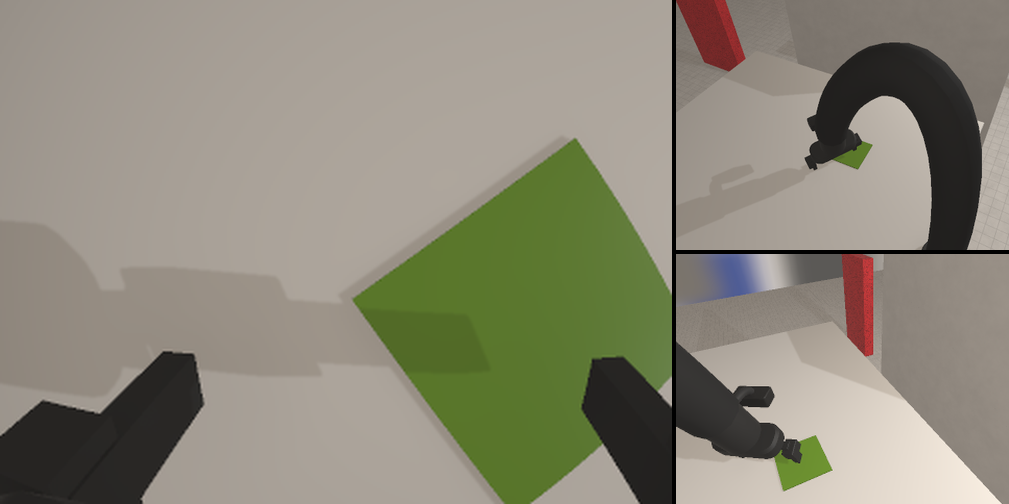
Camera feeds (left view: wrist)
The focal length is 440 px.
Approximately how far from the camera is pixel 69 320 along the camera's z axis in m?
0.137

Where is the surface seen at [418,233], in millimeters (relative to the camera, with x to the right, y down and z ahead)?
(25, -6, 134)

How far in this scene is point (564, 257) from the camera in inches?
5.03

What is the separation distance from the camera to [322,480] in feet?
0.422

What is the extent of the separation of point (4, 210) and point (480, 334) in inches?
7.22

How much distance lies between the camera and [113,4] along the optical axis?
0.147m

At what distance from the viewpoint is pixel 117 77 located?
0.143 m

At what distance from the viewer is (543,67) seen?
136 mm

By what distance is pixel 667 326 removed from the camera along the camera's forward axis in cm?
12.4

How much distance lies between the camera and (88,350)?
136mm

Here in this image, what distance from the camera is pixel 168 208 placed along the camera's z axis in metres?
0.138

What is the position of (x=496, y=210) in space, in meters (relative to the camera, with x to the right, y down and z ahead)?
(0.050, -0.013, 0.130)

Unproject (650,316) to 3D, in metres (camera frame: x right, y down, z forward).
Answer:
(0.110, 0.023, 0.124)
